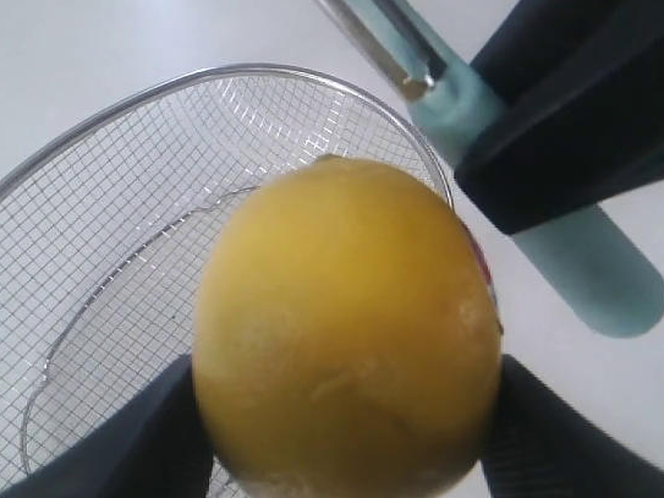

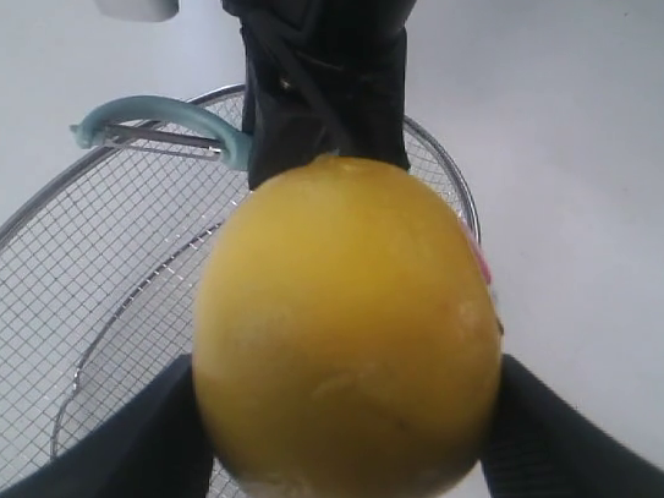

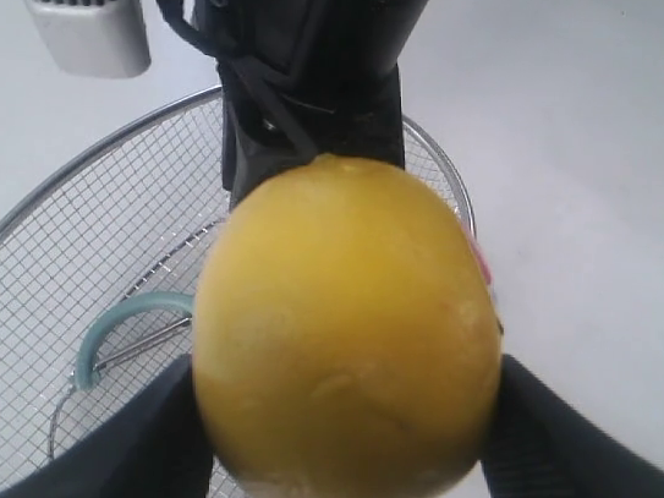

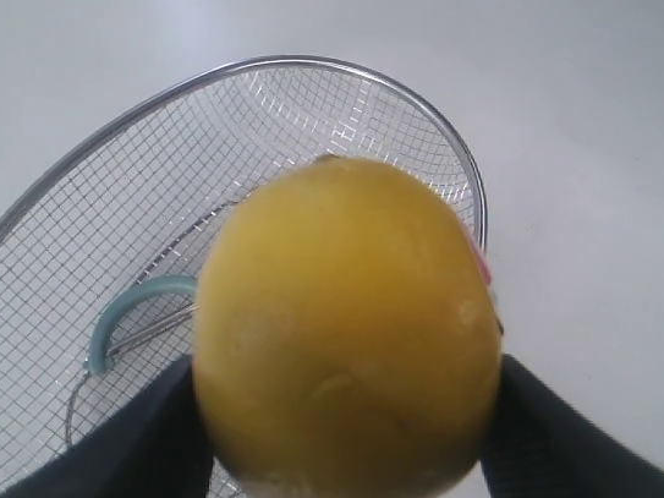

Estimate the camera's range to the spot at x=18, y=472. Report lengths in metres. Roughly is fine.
0.29 meters
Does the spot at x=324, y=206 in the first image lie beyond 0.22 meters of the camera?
No
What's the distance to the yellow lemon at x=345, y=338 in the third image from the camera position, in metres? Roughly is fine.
0.09 meters
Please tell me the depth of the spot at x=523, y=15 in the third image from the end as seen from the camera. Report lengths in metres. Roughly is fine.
0.50 meters
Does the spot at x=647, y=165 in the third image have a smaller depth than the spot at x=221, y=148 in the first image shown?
No
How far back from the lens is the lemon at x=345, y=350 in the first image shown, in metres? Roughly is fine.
0.09 meters
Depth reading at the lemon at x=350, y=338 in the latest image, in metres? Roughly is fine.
0.09 meters
